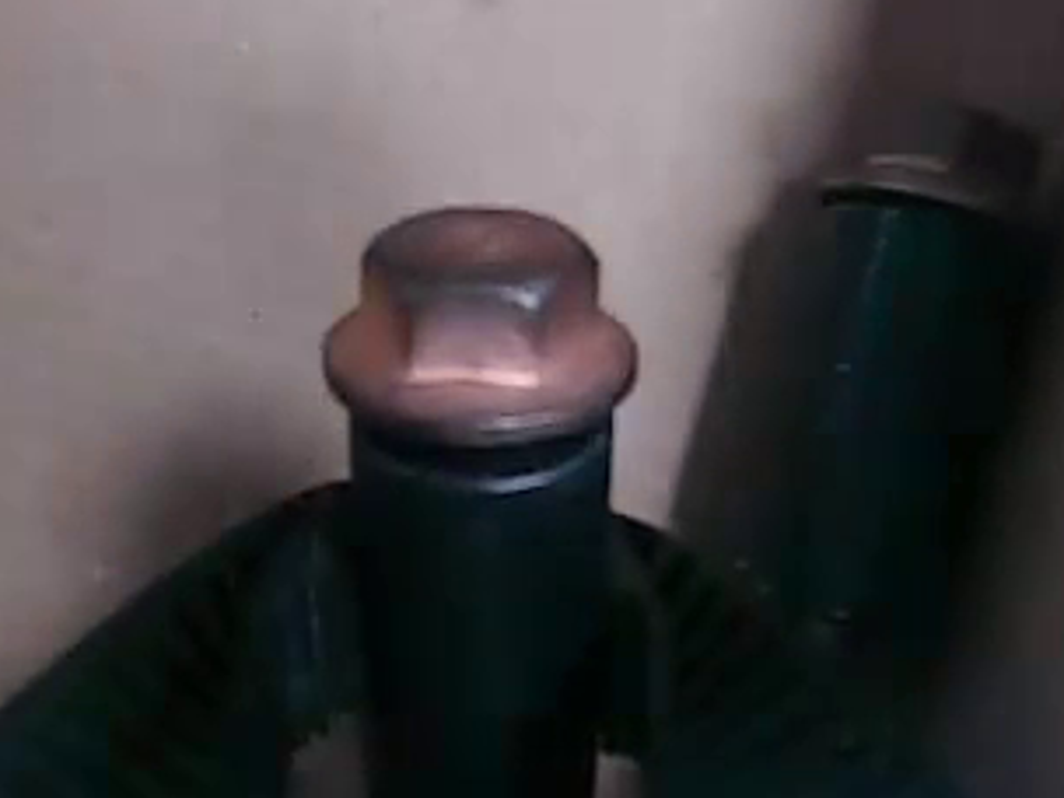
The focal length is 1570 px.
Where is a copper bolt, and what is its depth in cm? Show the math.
Location: (481, 341)
Opposite edges: (481, 208), (481, 446)
Apparent size = 446 - 208 = 238 px
Actual size ≈ 1.8 cm
Distance from the camera = focal length × actual size / apparent size = 1570 × 1.8 / 238 = 11.9 cm
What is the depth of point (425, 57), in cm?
15.6
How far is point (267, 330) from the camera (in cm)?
15.2
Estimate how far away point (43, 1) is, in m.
0.159
